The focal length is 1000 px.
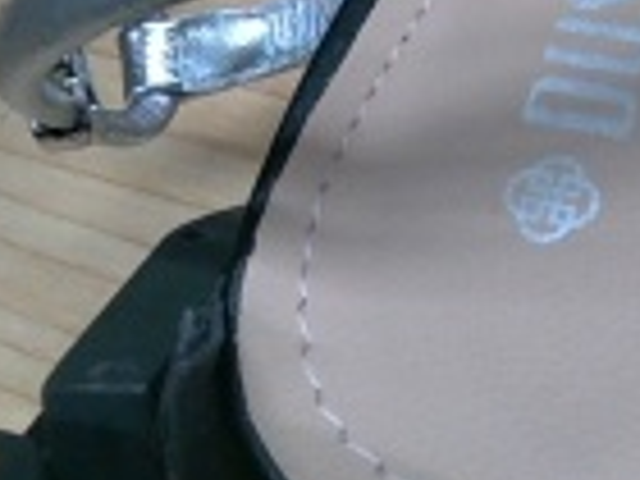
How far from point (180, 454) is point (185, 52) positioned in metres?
0.070

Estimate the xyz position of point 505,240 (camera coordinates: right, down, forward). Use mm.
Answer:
(15, 0, 78)

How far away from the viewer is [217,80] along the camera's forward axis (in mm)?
133

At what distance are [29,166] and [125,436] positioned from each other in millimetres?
103

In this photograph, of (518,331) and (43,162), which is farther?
(43,162)

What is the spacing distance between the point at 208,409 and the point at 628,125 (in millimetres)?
39

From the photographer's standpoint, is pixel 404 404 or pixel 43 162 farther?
pixel 43 162

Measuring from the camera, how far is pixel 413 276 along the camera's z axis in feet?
0.254

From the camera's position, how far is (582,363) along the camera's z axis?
0.072m

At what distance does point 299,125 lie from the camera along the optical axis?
0.080 meters

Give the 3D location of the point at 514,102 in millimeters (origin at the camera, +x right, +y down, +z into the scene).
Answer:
(17, -12, 83)

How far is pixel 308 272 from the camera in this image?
73 mm

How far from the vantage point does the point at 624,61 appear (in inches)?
3.16

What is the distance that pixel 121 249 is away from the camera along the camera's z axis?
0.150 meters

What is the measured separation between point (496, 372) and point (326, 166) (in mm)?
22

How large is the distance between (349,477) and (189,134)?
97 millimetres

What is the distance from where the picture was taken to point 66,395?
0.220 feet

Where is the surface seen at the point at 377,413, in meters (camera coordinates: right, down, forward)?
(0.004, 0.012, 0.067)

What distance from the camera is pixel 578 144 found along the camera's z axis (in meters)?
0.079
